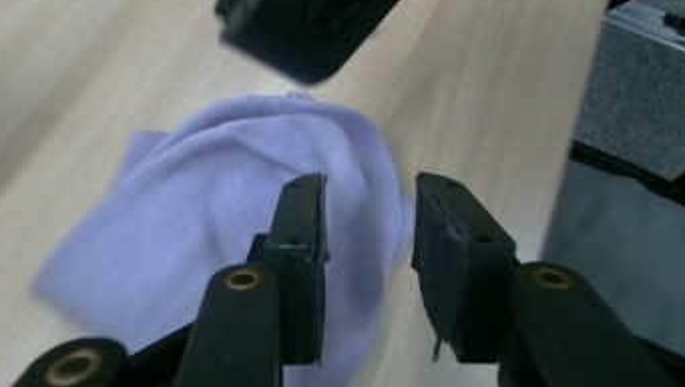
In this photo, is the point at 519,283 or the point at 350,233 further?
the point at 350,233

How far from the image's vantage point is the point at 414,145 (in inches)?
6.68

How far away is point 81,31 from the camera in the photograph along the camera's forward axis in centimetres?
17.0

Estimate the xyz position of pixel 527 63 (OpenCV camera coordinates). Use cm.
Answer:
(8.1, -5.7, 19.0)

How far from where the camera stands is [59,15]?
17.1 cm

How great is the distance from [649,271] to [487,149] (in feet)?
0.344

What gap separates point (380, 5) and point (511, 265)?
54mm

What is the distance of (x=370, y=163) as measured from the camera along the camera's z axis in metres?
0.148

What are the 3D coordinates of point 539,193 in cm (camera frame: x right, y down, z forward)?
(7.6, 0.0, 16.9)

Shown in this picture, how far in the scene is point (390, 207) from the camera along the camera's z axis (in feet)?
0.482

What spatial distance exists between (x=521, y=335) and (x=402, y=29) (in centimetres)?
15.4

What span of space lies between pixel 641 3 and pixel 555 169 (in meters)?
1.213

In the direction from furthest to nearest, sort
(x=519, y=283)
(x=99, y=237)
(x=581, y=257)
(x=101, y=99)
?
(x=581, y=257)
(x=101, y=99)
(x=99, y=237)
(x=519, y=283)

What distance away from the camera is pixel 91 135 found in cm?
15.6

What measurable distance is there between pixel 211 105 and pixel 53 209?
0.064m

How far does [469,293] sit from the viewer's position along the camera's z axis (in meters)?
0.072

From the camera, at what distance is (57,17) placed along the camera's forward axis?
0.171 metres

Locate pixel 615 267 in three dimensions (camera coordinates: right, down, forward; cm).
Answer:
(12.7, 3.4, 20.5)

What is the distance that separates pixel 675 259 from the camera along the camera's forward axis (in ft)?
0.682

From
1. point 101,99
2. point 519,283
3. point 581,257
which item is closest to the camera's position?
point 519,283

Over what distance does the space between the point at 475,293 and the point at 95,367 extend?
0.184 ft

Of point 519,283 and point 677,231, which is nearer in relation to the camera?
point 519,283

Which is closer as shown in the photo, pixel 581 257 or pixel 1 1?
pixel 1 1
